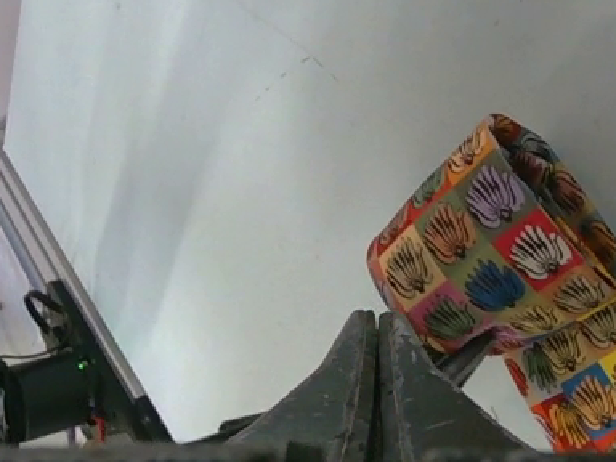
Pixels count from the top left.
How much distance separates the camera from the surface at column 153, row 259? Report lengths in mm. About 502mm.
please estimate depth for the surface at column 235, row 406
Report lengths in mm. Depth: 443mm.
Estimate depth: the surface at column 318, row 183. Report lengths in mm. Estimated at 355mm.
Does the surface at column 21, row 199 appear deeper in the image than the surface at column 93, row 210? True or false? true
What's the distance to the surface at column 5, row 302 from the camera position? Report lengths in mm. Approximately 764mm.
